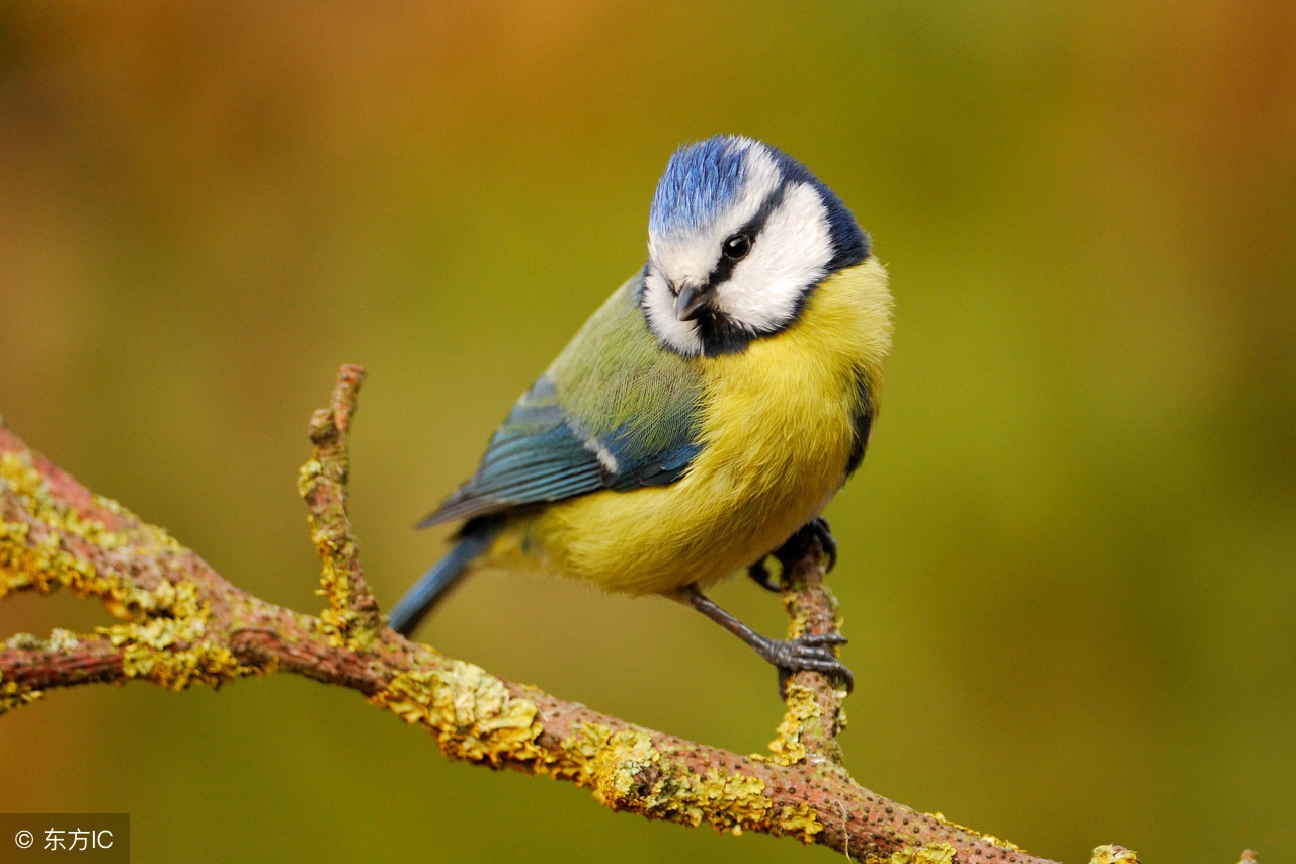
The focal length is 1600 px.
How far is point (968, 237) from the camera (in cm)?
31.3
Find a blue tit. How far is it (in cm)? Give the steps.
Position in the image: (694, 405)
Edge pixels: (406, 633), (841, 202)
Size in the image = sqrt((841 - 406)^2 + (633 - 202)^2) = 612 px
Physical size ≈ 9.6 cm
Distance from the camera = focal length * physical size / size in the image = 1600 * 9.6 / 612 = 25.1 cm
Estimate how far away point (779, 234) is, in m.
0.249
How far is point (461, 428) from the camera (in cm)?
32.5
